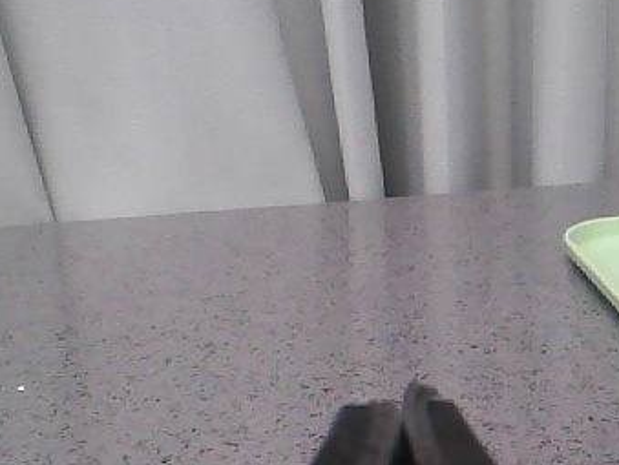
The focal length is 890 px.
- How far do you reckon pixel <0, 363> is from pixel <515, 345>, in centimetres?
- 23.7 centimetres
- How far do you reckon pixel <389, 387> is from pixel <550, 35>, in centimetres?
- 35.0 centimetres
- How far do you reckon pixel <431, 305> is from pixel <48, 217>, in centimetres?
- 34.2 centimetres
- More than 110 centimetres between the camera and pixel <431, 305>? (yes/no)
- no
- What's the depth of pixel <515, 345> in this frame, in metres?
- 0.391 metres
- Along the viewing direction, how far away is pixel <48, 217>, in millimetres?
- 674 millimetres
